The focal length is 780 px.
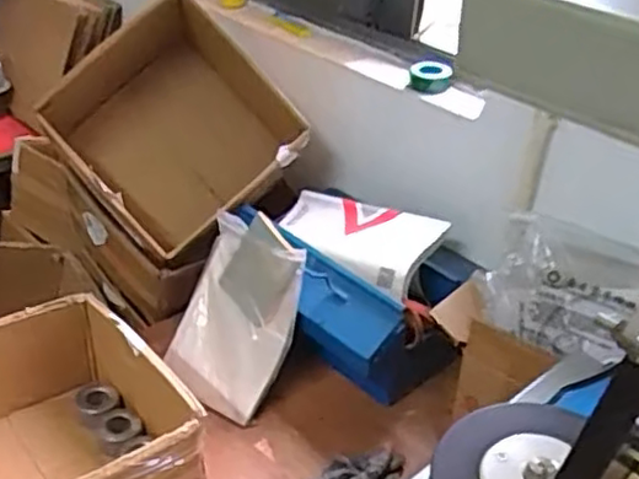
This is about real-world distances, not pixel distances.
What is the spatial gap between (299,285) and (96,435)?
0.358 m

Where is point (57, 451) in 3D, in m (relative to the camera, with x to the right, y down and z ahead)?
(-0.367, 0.296, 1.030)

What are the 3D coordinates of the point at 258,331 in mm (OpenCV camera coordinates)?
(-90, 136, 1131)

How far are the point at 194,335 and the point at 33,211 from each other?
0.685 m

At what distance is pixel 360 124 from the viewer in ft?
4.517

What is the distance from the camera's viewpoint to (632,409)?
1.260 feet

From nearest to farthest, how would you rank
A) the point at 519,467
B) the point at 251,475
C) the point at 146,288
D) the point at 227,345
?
1. the point at 519,467
2. the point at 251,475
3. the point at 227,345
4. the point at 146,288

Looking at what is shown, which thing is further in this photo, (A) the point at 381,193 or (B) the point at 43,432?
(A) the point at 381,193

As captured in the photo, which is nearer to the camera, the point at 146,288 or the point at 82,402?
the point at 82,402

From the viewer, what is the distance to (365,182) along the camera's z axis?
55.26 inches

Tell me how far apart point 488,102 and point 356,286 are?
32.5 cm

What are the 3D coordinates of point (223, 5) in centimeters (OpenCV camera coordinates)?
(-19.8, -46.2, 162.1)

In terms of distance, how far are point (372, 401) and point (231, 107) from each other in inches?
21.83

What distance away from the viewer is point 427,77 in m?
1.241

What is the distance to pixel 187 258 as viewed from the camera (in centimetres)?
124.6

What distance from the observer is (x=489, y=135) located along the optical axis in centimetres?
119.7

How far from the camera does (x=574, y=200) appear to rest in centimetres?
101.4

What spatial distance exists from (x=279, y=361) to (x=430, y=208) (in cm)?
39.6

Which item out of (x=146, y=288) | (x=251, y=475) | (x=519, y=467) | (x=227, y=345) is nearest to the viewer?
(x=519, y=467)

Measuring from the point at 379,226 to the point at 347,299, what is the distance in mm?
152

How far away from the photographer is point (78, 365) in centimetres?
110.1

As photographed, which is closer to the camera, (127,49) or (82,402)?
(82,402)

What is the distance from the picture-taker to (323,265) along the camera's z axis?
1121mm
